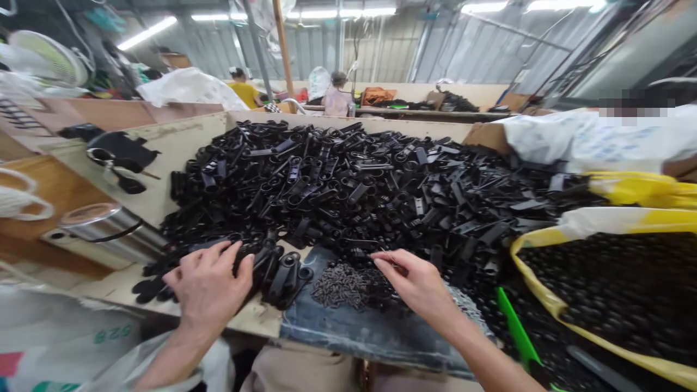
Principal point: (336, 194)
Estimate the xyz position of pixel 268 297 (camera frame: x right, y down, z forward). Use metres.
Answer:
(-0.114, 0.231, 0.290)

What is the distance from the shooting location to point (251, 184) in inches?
17.99

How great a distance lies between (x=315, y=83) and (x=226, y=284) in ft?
9.801

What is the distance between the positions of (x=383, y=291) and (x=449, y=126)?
0.581 metres

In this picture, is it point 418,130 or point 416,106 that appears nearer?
point 418,130

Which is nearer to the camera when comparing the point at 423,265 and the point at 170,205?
the point at 423,265

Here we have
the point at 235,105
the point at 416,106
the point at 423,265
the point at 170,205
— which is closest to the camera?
the point at 423,265

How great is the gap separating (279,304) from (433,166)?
516 millimetres

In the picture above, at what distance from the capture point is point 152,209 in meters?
0.410

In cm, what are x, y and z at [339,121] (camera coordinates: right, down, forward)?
(1.2, -29.3, 51.8)

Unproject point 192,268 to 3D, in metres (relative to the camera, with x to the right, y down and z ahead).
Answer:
(-0.209, 0.144, 0.251)

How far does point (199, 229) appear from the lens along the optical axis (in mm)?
441

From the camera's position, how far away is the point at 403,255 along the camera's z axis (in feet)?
0.926

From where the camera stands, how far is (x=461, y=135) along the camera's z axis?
50.3 centimetres

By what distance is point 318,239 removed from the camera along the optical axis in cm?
42.4

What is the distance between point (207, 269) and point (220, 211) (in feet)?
0.855

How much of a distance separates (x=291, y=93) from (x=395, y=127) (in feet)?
2.420

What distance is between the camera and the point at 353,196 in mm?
394

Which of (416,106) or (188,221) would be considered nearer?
(188,221)

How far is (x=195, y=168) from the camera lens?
17.94 inches

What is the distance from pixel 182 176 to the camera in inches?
17.32

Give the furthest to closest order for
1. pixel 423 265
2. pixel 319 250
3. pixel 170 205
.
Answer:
1. pixel 170 205
2. pixel 319 250
3. pixel 423 265

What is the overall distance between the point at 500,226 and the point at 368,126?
455mm
